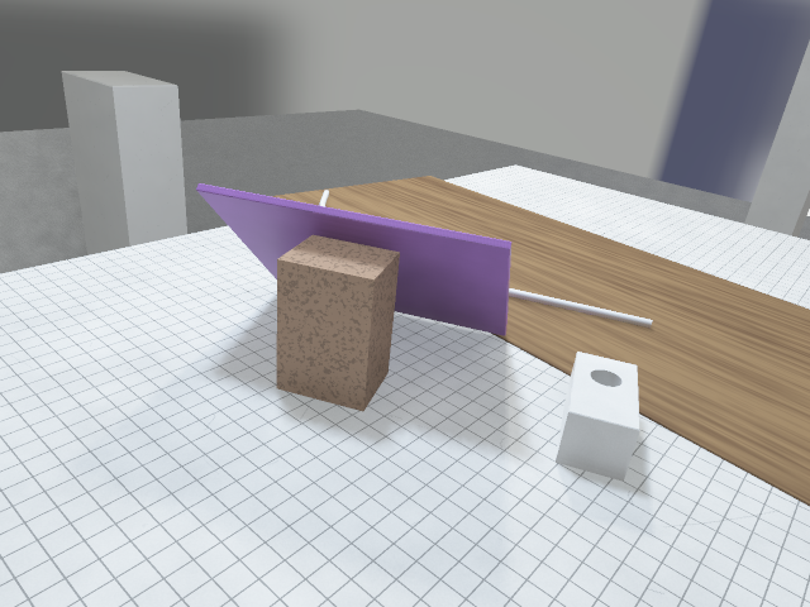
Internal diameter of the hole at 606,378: 1.7 centimeters
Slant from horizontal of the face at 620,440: 90°
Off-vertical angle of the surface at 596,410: 90°
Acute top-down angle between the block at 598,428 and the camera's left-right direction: 72°
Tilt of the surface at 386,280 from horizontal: 90°
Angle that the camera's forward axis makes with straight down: 64°
